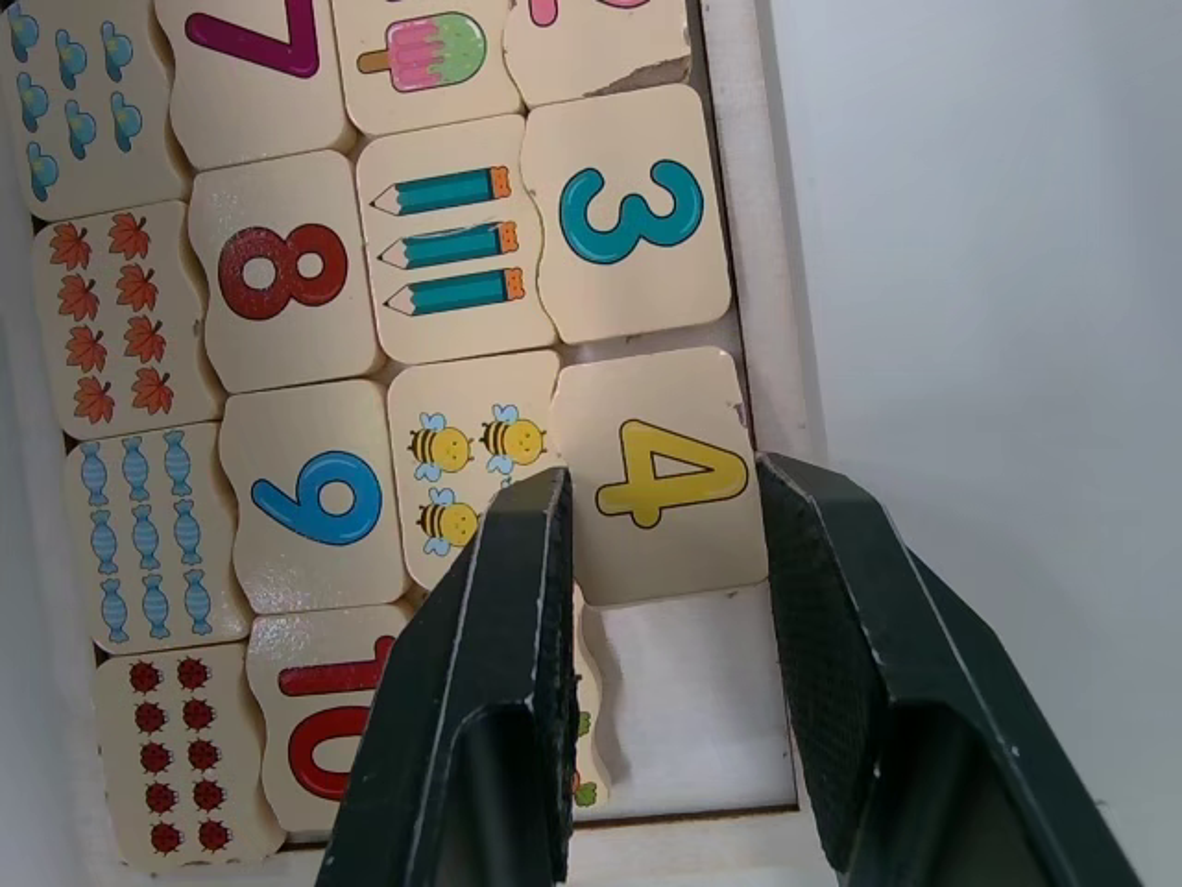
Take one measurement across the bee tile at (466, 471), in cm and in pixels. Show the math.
Physical span ≈ 2.6 cm
Endpoints: (397, 480), (560, 461)
Span in the image = √((560 − 397)² + (480 − 461)²) = 164 px
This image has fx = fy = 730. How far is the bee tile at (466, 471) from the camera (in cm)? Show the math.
Distance = focal length × physical span / span in the image = 730 × 2.6 / 164 = 11.6 cm
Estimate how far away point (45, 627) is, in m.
0.122
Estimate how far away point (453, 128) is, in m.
0.109
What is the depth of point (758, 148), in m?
0.107
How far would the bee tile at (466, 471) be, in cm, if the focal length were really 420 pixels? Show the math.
Distance = focal length × physical span / span in the image = 420 × 2.6 / 164 = 6.7 cm
